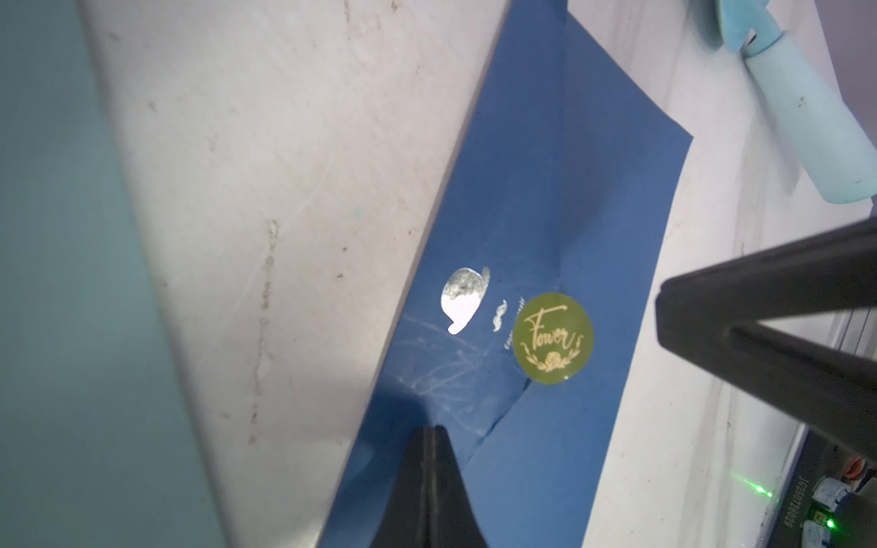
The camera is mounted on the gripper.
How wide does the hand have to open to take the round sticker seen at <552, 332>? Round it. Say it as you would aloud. Three centimetres.
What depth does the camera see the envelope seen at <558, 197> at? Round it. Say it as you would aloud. Twelve centimetres.
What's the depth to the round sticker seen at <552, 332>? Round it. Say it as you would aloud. Eleven centimetres.
